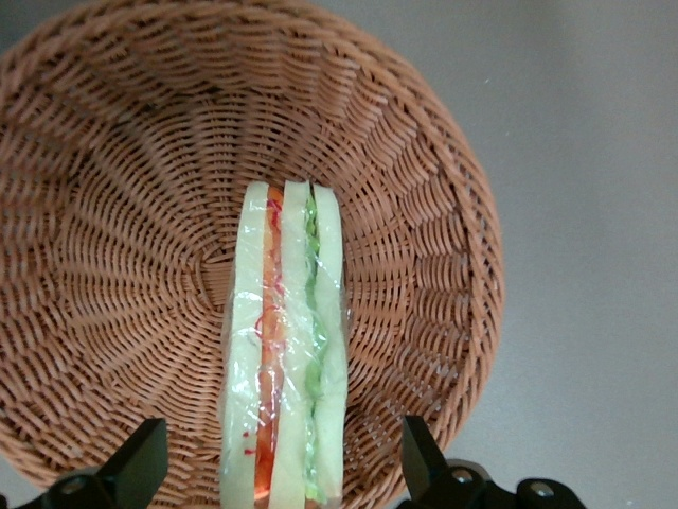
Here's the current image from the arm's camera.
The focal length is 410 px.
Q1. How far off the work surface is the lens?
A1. 256 millimetres

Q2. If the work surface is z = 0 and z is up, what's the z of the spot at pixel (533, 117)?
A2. 0 millimetres

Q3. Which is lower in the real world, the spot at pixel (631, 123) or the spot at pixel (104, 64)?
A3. The spot at pixel (631, 123)

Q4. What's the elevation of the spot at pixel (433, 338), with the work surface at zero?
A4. 34 millimetres

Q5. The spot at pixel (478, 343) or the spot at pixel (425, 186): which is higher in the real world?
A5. The spot at pixel (478, 343)

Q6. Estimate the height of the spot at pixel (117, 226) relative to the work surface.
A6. 15 millimetres

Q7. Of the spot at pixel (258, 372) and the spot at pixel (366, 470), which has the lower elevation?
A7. The spot at pixel (366, 470)

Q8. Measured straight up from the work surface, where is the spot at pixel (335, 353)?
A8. 89 millimetres

